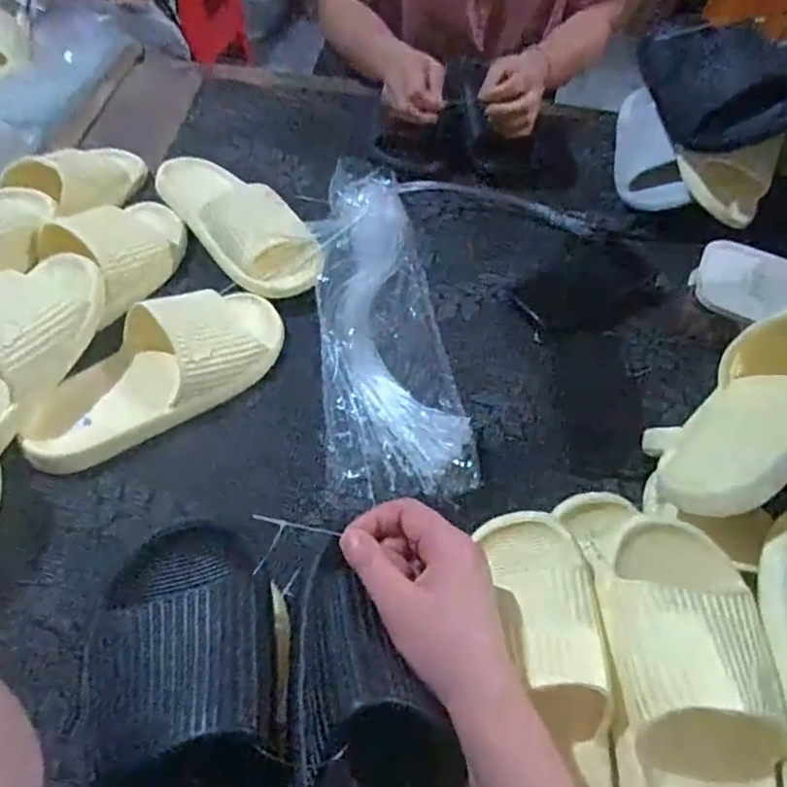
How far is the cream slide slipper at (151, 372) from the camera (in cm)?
56.7
